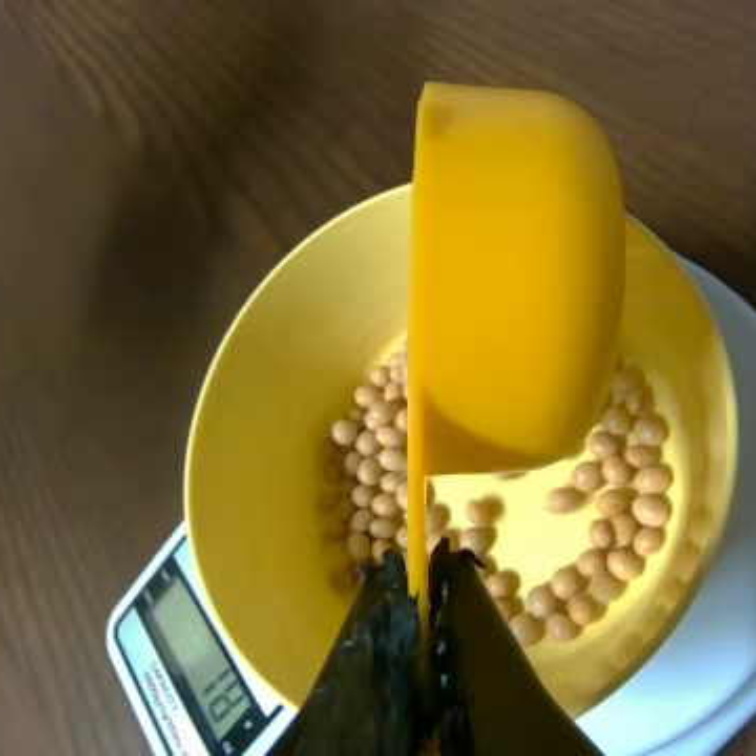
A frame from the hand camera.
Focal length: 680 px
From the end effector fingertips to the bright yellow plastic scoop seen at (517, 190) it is 6.3 centimeters.
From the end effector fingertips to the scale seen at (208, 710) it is 14.8 centimeters.
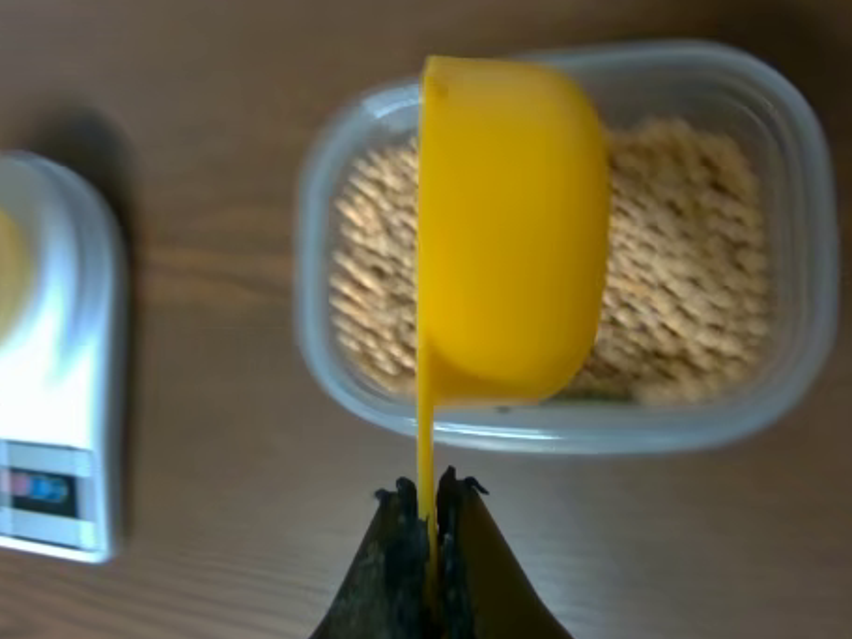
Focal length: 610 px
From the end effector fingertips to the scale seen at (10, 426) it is 32.9 centimeters.
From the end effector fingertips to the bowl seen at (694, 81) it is 15.9 centimeters.
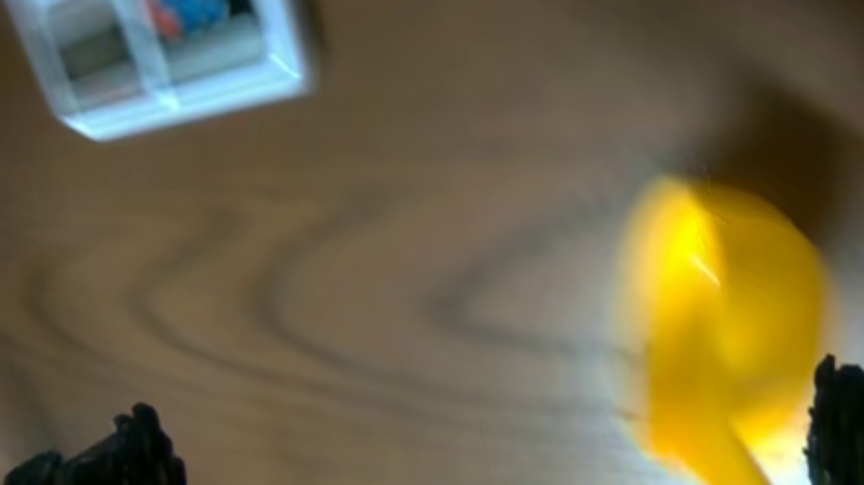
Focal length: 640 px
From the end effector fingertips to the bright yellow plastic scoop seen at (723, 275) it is 10.5 centimeters.
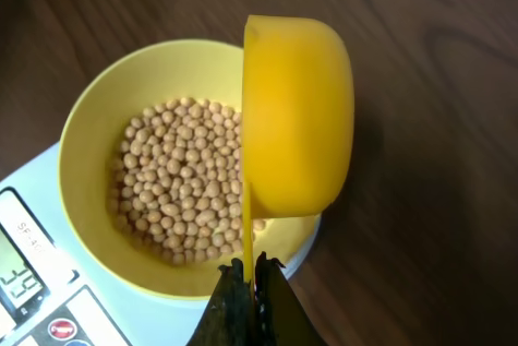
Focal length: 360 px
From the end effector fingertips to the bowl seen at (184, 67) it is 12.6 centimeters.
